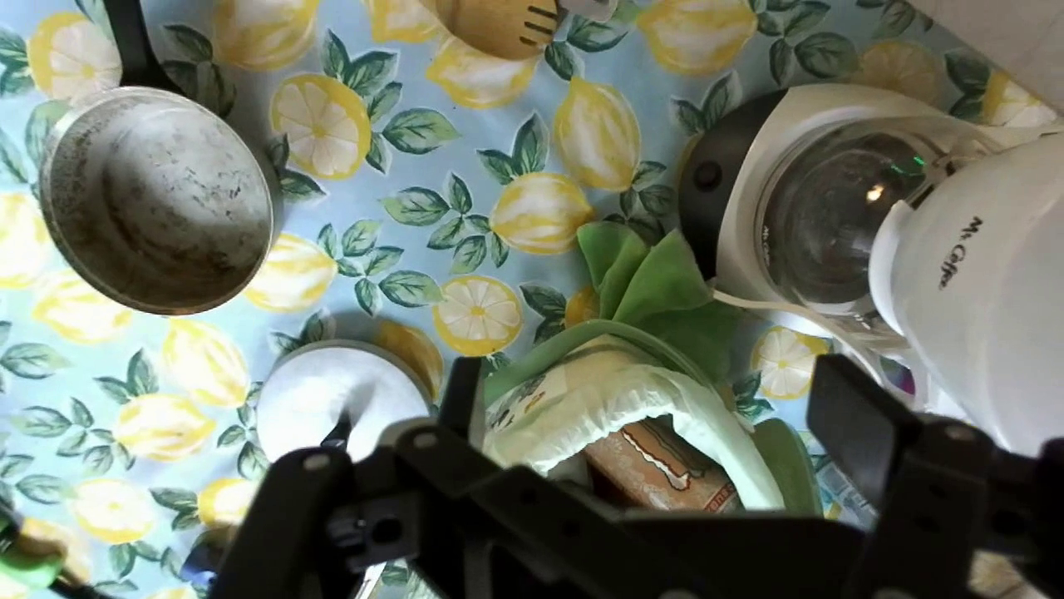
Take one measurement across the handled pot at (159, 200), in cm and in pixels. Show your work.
Actual span ~ 14.5 cm
Edges: (54, 240), (212, 114)
Span in pixels = sqrt((212 - 54)**2 + (240 - 114)**2) = 202 px
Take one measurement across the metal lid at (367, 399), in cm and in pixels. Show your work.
Actual span ~ 14.8 cm
Edges: (258, 402), (430, 398)
Span in pixels = sqrt((430 - 258)**2 + (402 - 398)**2) = 172 px
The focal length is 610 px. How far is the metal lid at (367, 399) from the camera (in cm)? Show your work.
Distance = focal length * actual span / span in pixels = 610 * 14.8 / 172 = 52.5 cm
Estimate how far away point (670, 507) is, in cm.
40.5
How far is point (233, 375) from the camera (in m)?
0.54
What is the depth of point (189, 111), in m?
0.47
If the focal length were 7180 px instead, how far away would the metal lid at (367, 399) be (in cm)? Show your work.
Distance = focal length * actual span / span in pixels = 7180 * 14.8 / 172 = 617.8 cm
